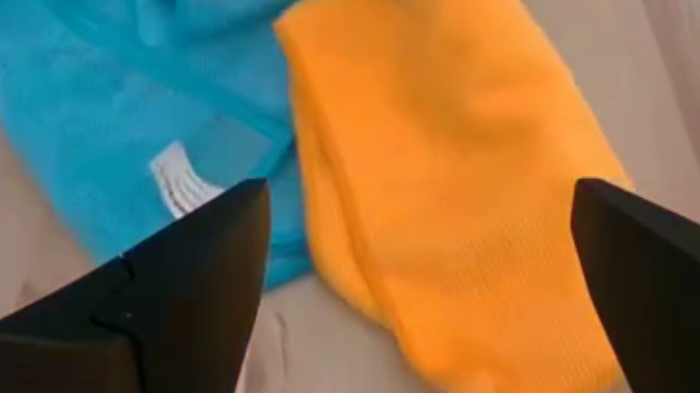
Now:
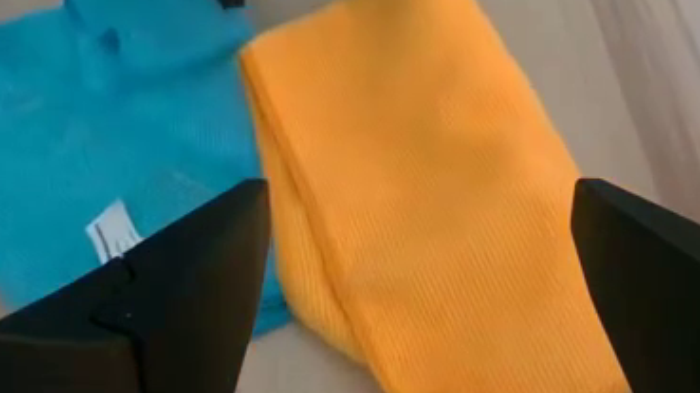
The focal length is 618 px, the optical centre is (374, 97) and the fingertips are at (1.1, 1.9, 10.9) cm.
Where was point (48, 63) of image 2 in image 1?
[107, 18]
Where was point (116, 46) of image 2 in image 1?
[172, 3]
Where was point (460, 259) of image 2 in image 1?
[484, 238]
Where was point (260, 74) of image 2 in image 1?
[294, 45]
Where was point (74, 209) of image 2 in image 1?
[136, 149]
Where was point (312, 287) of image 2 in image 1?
[339, 259]
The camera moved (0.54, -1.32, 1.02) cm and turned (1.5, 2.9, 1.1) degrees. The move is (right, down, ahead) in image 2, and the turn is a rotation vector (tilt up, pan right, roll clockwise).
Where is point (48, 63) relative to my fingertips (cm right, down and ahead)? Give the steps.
Same point in image 1: (107, 18)
Lens distortion: small
Corrected for the turn = (107, 18) rotated by (-1.5, -2.9, -1.1) degrees = (69, 38)
Disparity in y = 38 − 63 = -25 px
Pixels from centre = 38 − 97 = -59 px
Depth = (focal length × move down − pixels from centre × move ahead) ÷ disparity = (618 × (-1.32) − (-59) × 1.02) ÷ (-25) = (-815.76 − (-60.18)) ÷ (-25) = -755.58 ÷ (-25) = 30.2 cm
Right of the camera ≈ -16.1 cm
Down from the camera ≈ -1.6 cm
From the fingertips = (right, down, depth) − fingertips = (-16.1, -1.6, 30.2) − (1.1, 1.9, 10.9) = (-17.2, -3.5, 19.3) cm
Between the fingers? no
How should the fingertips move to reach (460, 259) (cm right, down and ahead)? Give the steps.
Same point in image 1: (484, 238)
Lens distortion: small
Corrected for the turn = (484, 238) rotated by (-1.5, -2.9, -1.1) degrees = (455, 252)
Disparity in y = 252 − 259 = -7 px, too small to triangulate
Estimated depth ≈ 22.8 cm
Right of the camera = (x − centre x) × depth ÷ focal length = (460 − 374) × 22.8 ÷ 618 = 3.2 cm
Down from the camera = (y − centre y) × depth ÷ focal length = (259 − 97) × 22.8 ÷ 618 = 6.0 cm
From the fingertips = (right, down, depth) − fingertips = (3.2, 6.0, 22.8) − (1.1, 1.9, 10.9) = (2.1, 4.1, 11.9) cm
Between the fingers? no
